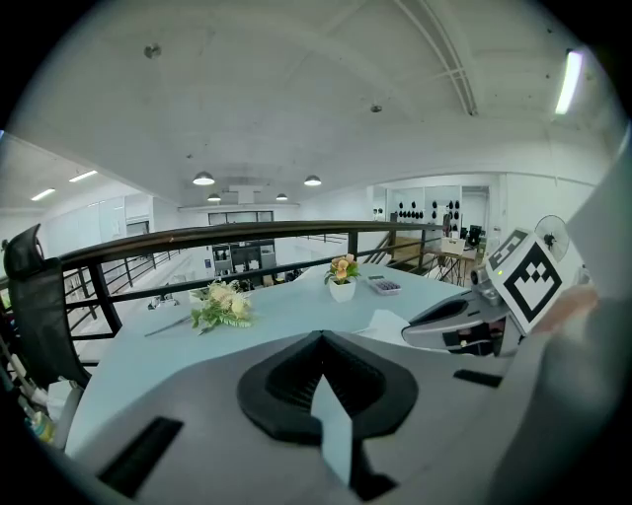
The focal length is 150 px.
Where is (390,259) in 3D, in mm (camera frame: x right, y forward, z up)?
(1897, 3682, -116)

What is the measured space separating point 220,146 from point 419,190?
603.3 cm

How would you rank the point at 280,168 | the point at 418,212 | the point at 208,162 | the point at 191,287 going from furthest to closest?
the point at 280,168
the point at 418,212
the point at 208,162
the point at 191,287

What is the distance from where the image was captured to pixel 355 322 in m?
0.36

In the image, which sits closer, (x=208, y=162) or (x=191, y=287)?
(x=191, y=287)

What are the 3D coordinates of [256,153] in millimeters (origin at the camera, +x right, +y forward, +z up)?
(-1822, 3715, 3023)

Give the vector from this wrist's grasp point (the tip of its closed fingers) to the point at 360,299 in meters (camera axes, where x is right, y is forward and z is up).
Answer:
(0.135, 0.367, -0.094)

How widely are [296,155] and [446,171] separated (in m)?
4.02

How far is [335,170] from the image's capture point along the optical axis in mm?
4523

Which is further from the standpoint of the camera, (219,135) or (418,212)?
(418,212)

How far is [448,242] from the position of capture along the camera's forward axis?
126.3cm

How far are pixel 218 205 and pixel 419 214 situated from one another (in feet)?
24.64

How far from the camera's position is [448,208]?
3.40 meters

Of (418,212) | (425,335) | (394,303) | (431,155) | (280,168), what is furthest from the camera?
(280,168)

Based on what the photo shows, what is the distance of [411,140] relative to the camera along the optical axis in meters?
2.48

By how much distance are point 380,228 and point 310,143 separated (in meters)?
3.86

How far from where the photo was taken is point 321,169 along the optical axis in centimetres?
489.9

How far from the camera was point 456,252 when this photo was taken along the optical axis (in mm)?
1207

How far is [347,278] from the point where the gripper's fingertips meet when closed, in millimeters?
372

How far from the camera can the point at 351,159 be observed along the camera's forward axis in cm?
386.5

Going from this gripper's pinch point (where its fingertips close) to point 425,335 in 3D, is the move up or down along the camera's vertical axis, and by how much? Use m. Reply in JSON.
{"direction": "down", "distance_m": 0.039}

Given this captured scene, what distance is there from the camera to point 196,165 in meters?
3.36

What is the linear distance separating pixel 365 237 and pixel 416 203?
8.861 feet

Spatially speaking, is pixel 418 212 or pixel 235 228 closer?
pixel 235 228

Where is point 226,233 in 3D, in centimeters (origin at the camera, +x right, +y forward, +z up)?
(-36.9, 54.4, 9.0)

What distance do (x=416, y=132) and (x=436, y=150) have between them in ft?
1.97

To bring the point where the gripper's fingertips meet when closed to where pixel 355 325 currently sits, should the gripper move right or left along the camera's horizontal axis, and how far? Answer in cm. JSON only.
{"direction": "right", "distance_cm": 8.4}
